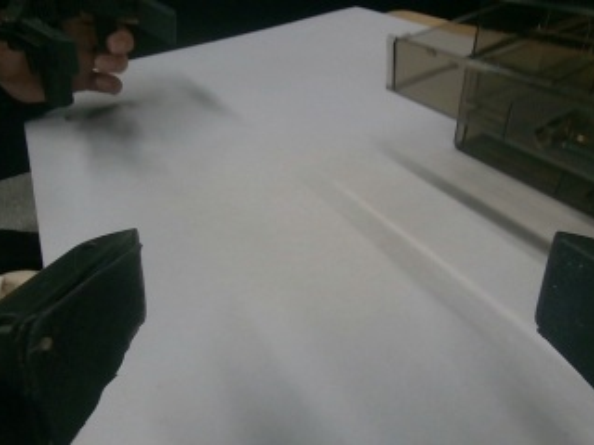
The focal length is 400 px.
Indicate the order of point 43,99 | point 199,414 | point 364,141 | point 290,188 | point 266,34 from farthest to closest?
point 266,34 > point 43,99 > point 364,141 > point 290,188 > point 199,414

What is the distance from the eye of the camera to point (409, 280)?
8.21 inches

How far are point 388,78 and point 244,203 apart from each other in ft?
0.391

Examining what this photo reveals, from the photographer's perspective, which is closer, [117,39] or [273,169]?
[273,169]

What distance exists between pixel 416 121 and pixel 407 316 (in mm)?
203

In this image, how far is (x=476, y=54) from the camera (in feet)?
0.816

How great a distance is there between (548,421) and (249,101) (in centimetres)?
34.5

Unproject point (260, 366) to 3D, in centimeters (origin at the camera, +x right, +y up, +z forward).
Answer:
(-1.6, -6.3, 17.8)

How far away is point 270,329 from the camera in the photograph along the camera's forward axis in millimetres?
192

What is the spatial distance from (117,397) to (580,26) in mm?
285

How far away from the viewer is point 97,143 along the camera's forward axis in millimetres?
355

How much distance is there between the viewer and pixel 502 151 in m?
0.268

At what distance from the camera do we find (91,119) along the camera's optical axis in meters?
0.397

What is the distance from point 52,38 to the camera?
0.250 metres

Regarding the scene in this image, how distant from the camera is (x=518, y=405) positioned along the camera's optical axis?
0.156 m

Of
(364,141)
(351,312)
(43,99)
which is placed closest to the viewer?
(351,312)

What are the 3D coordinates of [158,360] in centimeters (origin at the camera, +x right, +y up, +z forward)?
(-6.3, -6.3, 18.4)

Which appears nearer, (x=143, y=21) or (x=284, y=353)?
(x=284, y=353)

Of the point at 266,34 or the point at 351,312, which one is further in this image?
the point at 266,34

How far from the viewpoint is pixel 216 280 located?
21.9 centimetres

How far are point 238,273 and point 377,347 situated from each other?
8.5cm

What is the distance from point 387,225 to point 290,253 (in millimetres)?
61

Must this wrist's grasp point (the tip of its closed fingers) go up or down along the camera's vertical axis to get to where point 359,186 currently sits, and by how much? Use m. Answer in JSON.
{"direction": "up", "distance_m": 0.031}

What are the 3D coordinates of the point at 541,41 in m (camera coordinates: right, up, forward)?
(0.136, 0.101, 0.223)

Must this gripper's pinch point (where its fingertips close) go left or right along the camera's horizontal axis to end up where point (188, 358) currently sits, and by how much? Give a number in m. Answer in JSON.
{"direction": "left", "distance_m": 0.058}

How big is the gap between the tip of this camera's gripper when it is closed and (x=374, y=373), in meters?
0.086

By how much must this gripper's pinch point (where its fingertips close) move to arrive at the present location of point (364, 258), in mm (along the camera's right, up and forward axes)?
(28, -14, 111)
